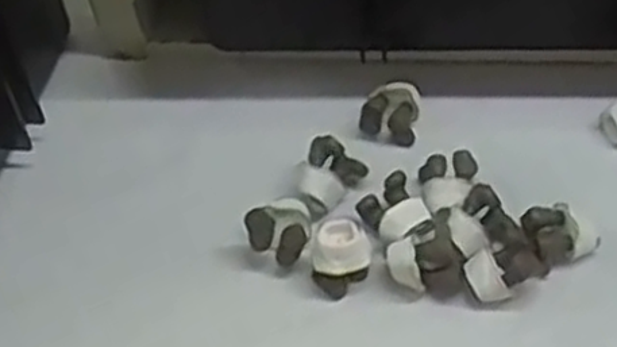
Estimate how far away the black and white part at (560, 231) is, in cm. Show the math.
Edges: (538, 206), (571, 263)
Actual span ≈ 2.7 cm
Span in pixels = √((571 - 538)² + (263 - 206)²) = 66 px
Focal length ≈ 980 px
Depth = focal length × actual span / span in pixels = 980 × 2.7 / 66 = 40.1 cm
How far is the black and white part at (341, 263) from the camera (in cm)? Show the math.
Edges: (339, 217), (339, 299)
Actual span ≈ 3.2 cm
Span in pixels = 299 - 217 = 82 px
Depth = focal length × actual span / span in pixels = 980 × 3.2 / 82 = 38.2 cm
